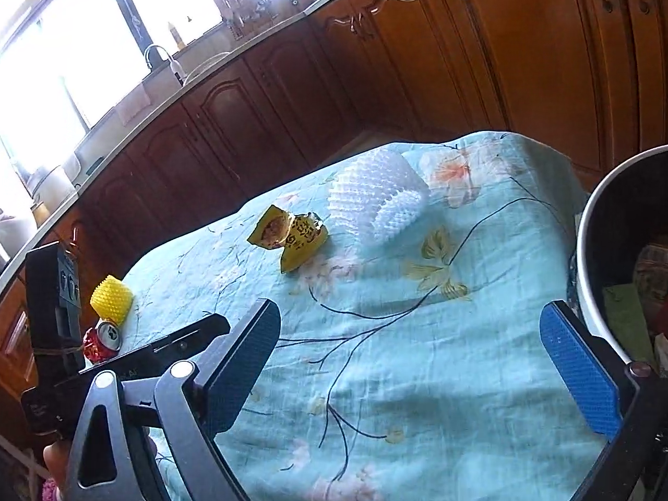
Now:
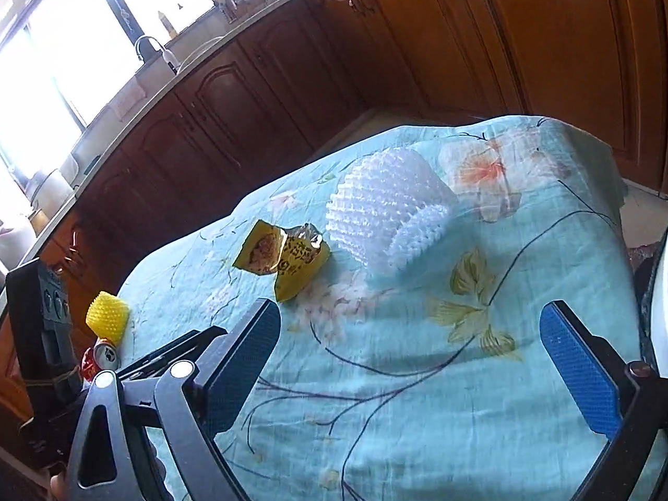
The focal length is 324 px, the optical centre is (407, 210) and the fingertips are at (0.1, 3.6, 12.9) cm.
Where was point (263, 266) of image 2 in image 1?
[273, 241]
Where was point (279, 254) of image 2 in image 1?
[287, 231]
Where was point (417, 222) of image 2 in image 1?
[397, 203]
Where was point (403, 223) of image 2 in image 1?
[386, 201]
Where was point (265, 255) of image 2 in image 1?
[275, 233]
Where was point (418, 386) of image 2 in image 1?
[393, 324]
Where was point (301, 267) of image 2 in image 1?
[304, 245]
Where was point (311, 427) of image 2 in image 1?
[305, 365]
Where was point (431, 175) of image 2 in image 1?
[410, 171]
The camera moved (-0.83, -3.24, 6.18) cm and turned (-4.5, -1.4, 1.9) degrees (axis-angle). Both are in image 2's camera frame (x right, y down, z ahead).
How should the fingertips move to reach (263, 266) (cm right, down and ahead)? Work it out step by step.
Match in image 1: (273, 241)
Lens distortion: small
Corrected for the turn = (273, 241) rotated by (4.5, 1.4, -1.9) degrees = (283, 220)
Disparity in y = 220 - 266 = -46 px
Pixels from centre = 220 - 210 = 10 px
Depth = (focal length * move down - pixels from centre * move ahead) / disparity = (324 * (-3.24) - 10 * 6.18) / (-46) = (-1049.76 - 61.8) / (-46) = -1111.56 / (-46) = 24.2 cm
Right of the camera: about -11.7 cm
Down from the camera: about 4.6 cm
From the fingertips = (right, down, depth) - fingertips = (-11.7, 4.6, 24.2) - (0.1, 3.6, 12.9) = (-11.8, 1.0, 11.3) cm
Between the fingers? no
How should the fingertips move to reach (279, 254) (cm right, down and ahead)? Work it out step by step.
Match in image 1: (287, 231)
Lens distortion: small
Corrected for the turn = (287, 231) rotated by (4.5, 1.4, -1.9) degrees = (297, 209)
Disparity in y = 209 - 254 = -45 px
Pixels from centre = 209 - 210 = -1 px
Depth = (focal length * move down - pixels from centre * move ahead) / disparity = (324 * (-3.24) - (-1) * 6.18) / (-45) = (-1049.76 - (-6.18)) / (-45) = -1043.58 / (-45) = 23.2 cm
Right of the camera: about -9.8 cm
Down from the camera: about 3.4 cm
From the fingertips = (right, down, depth) - fingertips = (-9.8, 3.4, 23.2) - (0.1, 3.6, 12.9) = (-9.9, -0.2, 10.3) cm
Between the fingers? no
